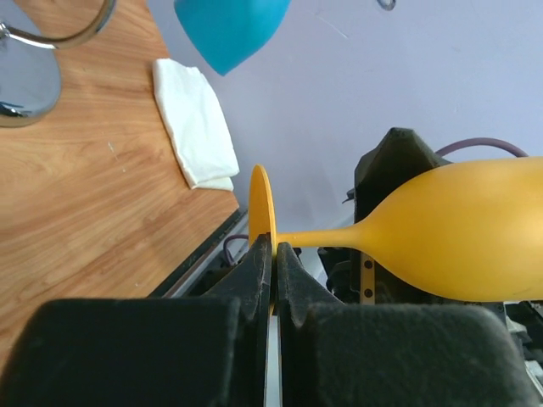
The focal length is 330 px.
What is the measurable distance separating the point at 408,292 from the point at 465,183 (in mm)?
100

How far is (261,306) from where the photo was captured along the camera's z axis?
7.8 centimetres

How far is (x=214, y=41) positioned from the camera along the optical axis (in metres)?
0.304

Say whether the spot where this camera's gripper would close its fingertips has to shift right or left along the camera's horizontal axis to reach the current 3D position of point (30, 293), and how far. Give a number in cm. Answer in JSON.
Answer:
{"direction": "left", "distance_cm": 20.0}

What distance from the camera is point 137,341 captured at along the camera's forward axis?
32 millimetres

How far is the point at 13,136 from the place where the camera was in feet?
0.976

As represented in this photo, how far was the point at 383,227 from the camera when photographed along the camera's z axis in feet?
0.552

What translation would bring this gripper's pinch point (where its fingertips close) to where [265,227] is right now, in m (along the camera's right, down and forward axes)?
(-0.004, -0.008, 0.008)

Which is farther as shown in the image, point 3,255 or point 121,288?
point 121,288

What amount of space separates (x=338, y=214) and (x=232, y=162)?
0.854 ft

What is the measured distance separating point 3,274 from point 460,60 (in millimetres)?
738

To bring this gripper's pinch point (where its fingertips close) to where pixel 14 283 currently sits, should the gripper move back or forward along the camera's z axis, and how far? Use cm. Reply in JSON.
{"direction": "forward", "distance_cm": 10.9}

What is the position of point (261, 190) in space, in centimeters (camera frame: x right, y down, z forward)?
(-0.8, -0.8, 16.8)

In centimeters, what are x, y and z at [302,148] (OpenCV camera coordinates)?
(5.6, -12.6, 72.4)

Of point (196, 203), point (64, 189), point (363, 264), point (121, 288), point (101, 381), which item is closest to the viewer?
point (101, 381)

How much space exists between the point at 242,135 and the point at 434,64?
410mm

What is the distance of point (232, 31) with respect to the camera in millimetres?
301

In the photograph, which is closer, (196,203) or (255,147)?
(196,203)

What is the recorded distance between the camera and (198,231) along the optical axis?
54.0 cm

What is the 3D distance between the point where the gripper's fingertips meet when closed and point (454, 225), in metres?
0.084

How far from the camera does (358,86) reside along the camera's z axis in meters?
0.665

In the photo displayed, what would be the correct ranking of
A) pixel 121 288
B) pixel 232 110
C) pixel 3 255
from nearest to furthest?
pixel 3 255
pixel 121 288
pixel 232 110

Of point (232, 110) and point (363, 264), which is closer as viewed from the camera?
point (363, 264)

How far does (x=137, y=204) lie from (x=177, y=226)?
0.078 m

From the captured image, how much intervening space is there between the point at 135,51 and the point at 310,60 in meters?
0.331

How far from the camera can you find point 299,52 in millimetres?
669

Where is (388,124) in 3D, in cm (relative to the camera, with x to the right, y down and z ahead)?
(22.6, -16.7, 67.1)
